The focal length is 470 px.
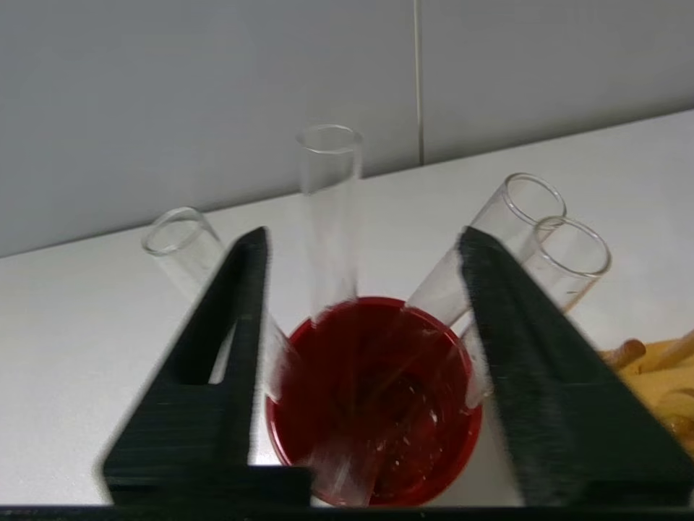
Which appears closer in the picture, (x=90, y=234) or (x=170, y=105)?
(x=170, y=105)

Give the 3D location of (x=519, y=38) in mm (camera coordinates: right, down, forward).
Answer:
(100, -128, 272)

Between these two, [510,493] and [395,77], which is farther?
[395,77]

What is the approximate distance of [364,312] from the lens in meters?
0.200

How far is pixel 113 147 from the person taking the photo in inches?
11.47

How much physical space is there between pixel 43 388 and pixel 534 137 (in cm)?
38.5

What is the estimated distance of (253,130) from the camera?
11.75 inches

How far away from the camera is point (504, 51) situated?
0.914 feet

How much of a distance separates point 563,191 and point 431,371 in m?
0.185

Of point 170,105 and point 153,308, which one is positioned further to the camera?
point 153,308

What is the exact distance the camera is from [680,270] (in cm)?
27.7

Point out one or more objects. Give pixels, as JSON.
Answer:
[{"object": "clear tube", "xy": [330, 210]}]

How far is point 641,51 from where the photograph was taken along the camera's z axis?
0.293m

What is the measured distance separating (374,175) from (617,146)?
0.168 m

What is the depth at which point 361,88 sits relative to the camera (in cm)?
28.5

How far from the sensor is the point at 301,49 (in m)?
0.256

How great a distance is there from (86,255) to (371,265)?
0.739ft

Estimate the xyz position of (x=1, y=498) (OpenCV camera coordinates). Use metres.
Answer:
(-0.210, 0.144, 0.272)
